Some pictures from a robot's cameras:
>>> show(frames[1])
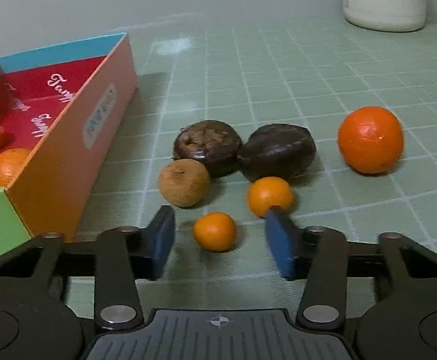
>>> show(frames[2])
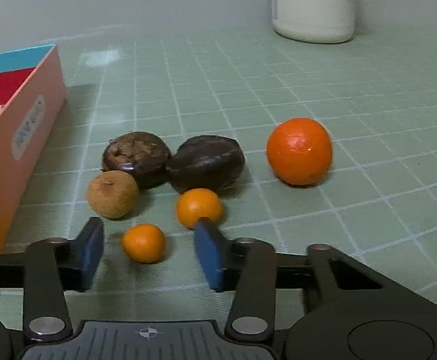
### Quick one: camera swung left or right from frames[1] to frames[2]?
right

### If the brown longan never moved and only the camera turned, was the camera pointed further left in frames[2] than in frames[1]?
no

